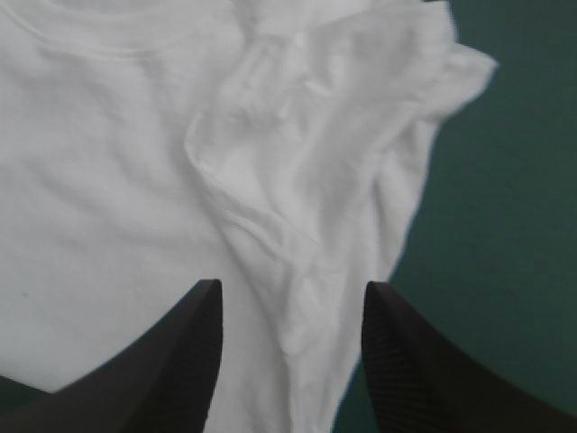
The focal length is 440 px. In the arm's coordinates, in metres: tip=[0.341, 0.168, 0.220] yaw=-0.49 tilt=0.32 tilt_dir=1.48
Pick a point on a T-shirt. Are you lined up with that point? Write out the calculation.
T-shirt: pixel (241, 143)
Where the gripper would land: (318, 238)
Error right in the image ≈ -0.045 m
Error up in the image ≈ 0.052 m
Image right, in the arm's axes = (cos(yaw), sin(yaw)) = (cos(-0.49), sin(-0.49)) = (0.882, -0.471)
Image up, in the arm's axes = (-sin(yaw), cos(yaw)) = (0.471, 0.882)
Move = error right × image right + error up × image up = -0.045 × (0.882, -0.471) + 0.052 × (0.471, 0.882) = (-0.015, 0.067) m
Goal = tip + move = (0.341, 0.168) + (-0.015, 0.067) = (0.326, 0.235) m
Distance to move = √((-0.015)² + 0.067²) = 0.069 m
Lined up (within 0.02 m)? 0.069 ≥ 0.02, so no
